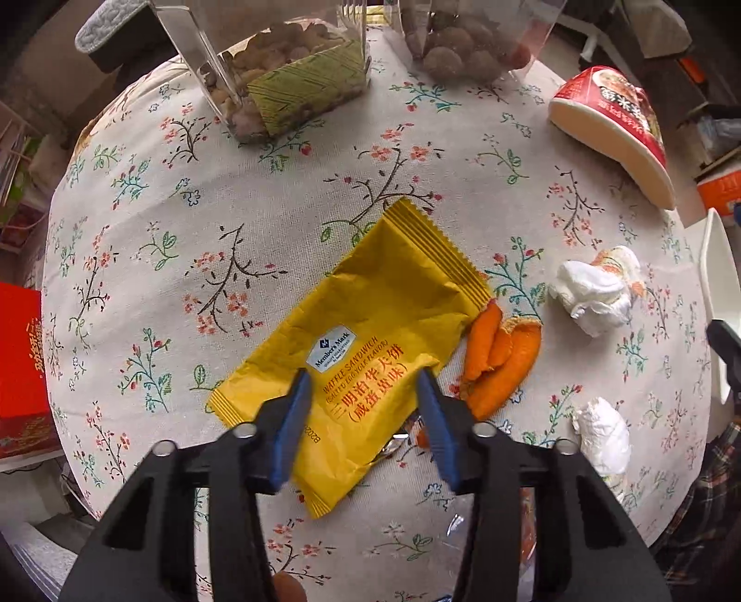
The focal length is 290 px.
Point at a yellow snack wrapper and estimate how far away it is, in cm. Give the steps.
Position in the image: (392, 312)
Edges: (301, 301), (413, 409)
Apparent size = √((413 - 301)² + (409 - 301)²) = 156 px
Real size ≈ 6.5 cm
Distance from the camera = focal length · real size / apparent size = 290 · 6.5 / 156 = 12.1 cm
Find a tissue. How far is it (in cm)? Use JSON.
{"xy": [598, 293], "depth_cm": 9.1}
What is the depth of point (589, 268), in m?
0.097
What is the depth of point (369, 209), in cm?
12.8
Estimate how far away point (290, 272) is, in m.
0.125
